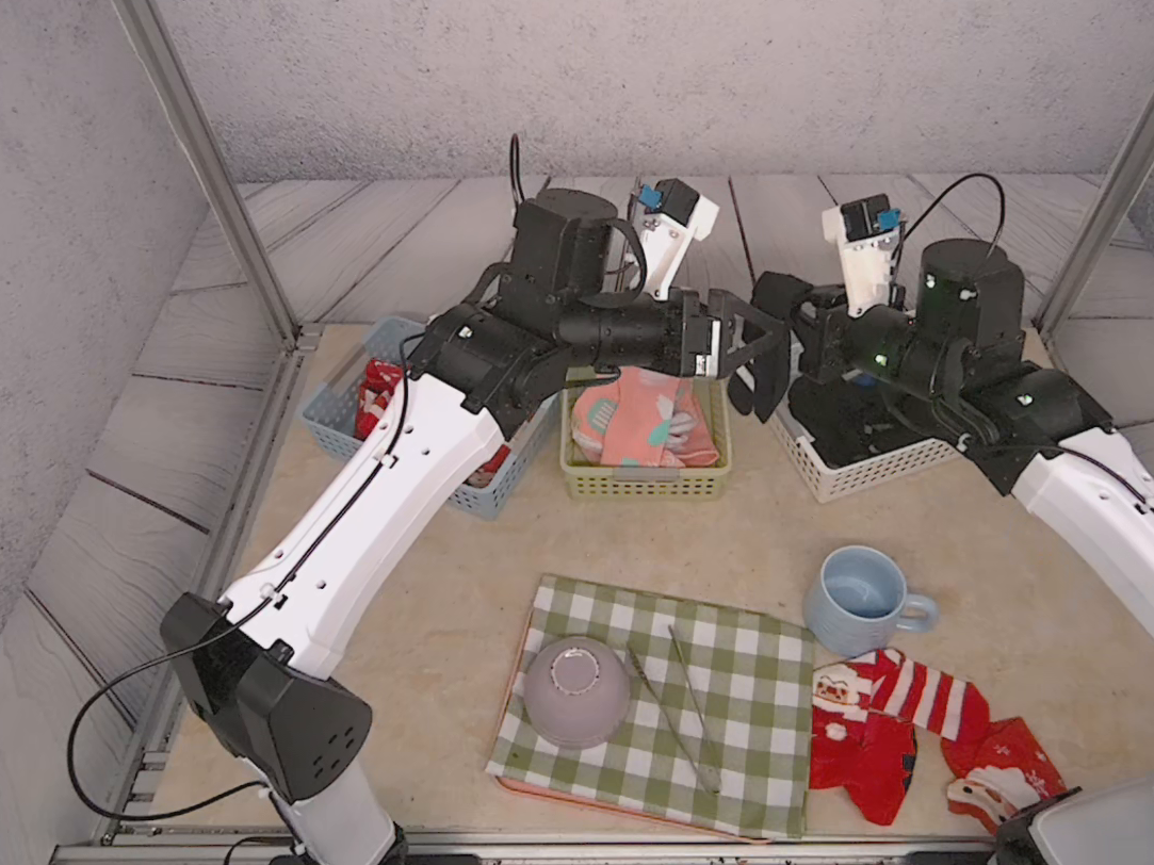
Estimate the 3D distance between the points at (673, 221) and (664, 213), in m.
0.009
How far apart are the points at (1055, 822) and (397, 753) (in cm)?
61.0
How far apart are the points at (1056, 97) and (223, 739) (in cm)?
109.1
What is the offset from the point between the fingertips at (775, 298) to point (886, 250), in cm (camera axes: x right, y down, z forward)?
6.7, -2.6, -11.1
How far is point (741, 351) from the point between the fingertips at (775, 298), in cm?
15.3
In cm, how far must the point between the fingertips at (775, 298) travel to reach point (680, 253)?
16.9
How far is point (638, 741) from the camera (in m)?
0.84
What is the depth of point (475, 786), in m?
0.82
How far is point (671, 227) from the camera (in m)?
0.61
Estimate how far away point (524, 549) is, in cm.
99.9
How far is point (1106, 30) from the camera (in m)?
0.93
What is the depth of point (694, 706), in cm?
84.9
